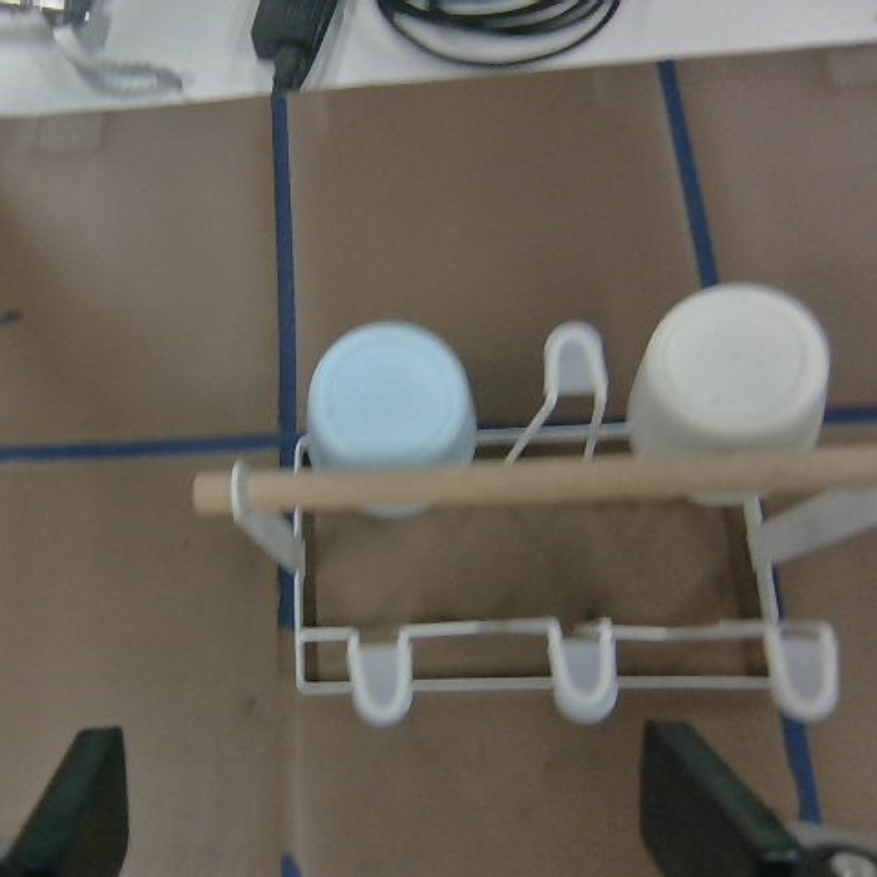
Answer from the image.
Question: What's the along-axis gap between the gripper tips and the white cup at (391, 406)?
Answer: 14.5 cm.

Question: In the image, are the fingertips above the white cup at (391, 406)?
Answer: No.

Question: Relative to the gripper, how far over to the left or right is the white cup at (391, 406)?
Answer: 1.4 cm to the right.

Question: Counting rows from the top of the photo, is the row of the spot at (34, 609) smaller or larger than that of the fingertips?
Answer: Smaller.

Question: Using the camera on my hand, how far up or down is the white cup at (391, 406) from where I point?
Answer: 5.3 cm up.

